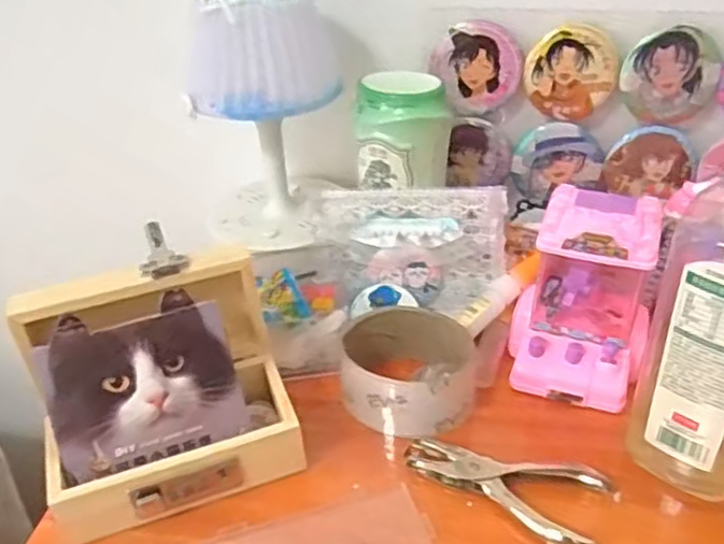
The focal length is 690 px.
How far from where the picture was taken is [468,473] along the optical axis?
422mm

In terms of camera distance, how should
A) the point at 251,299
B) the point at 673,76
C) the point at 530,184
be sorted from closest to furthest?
1. the point at 251,299
2. the point at 673,76
3. the point at 530,184

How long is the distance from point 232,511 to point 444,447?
13.7cm

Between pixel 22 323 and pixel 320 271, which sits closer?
pixel 22 323

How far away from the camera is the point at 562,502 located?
41.2 centimetres

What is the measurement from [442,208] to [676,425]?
8.75 inches

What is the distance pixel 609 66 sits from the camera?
1.747ft

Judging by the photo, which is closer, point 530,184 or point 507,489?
point 507,489

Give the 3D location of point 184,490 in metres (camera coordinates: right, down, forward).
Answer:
(-0.106, 0.131, 0.412)

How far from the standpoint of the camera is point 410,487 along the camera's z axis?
42.6 cm

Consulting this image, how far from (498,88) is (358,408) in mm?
280

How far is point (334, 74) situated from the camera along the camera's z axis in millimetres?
520

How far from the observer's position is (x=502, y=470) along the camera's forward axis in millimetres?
418

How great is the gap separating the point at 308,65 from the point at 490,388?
0.263 meters

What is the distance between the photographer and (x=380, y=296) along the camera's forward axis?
0.541m

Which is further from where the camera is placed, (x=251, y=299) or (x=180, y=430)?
(x=251, y=299)

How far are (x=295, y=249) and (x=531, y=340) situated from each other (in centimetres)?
19.1

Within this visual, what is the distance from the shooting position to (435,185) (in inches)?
20.76

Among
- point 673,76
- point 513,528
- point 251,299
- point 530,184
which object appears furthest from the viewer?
point 530,184

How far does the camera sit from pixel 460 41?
1.803 feet

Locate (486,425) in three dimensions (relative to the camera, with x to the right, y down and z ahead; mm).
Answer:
(86, 106, 471)

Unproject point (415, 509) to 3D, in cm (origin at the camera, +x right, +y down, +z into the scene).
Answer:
(3.3, 14.4, 41.4)

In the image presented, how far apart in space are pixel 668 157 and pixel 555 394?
224mm
